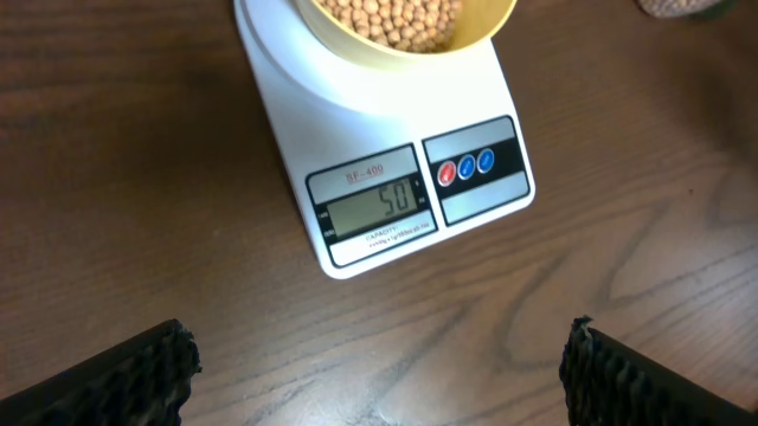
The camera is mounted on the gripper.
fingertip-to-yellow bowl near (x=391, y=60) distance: 129 millimetres
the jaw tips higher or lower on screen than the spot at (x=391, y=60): lower
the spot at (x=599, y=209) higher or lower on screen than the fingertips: higher
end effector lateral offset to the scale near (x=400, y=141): 11 millimetres right
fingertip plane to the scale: 150 millimetres
